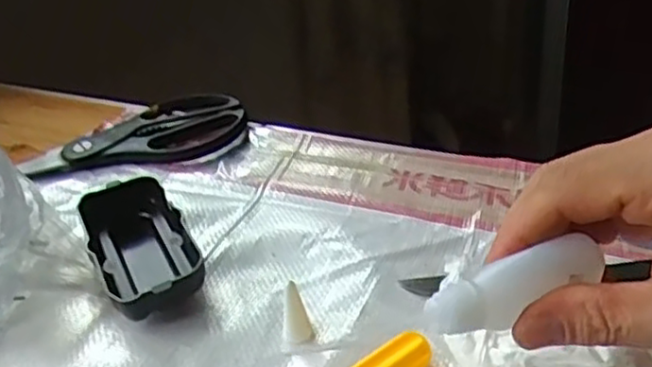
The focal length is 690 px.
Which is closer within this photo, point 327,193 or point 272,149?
point 327,193

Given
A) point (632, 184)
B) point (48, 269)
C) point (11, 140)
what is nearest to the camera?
point (632, 184)

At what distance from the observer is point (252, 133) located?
0.53 m

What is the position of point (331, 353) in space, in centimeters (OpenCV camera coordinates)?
(0.3, 8.4, 34.5)

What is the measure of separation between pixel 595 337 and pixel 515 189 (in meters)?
0.20

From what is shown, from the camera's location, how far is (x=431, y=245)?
393 mm

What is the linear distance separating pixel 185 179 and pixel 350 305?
181 millimetres

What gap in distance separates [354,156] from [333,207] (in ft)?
0.19

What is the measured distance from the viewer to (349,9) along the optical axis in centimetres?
163.7

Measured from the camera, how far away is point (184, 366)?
13.22 inches

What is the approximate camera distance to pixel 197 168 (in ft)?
1.64

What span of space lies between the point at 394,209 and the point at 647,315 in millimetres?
209

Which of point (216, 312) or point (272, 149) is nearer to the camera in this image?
point (216, 312)

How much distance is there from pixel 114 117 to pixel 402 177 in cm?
25.8

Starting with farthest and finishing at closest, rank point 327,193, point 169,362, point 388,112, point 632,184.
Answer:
point 388,112, point 327,193, point 169,362, point 632,184

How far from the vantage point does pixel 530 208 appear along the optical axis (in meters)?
0.25

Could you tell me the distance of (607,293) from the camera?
236 mm

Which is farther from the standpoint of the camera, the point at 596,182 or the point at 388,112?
the point at 388,112

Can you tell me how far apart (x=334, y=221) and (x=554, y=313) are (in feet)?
0.65

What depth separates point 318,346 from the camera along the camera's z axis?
0.35 m

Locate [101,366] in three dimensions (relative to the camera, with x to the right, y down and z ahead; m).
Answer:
(-0.109, 0.089, 0.338)

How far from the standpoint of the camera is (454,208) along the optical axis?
0.42 metres

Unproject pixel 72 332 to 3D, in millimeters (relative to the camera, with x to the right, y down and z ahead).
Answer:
(-134, 79, 367)
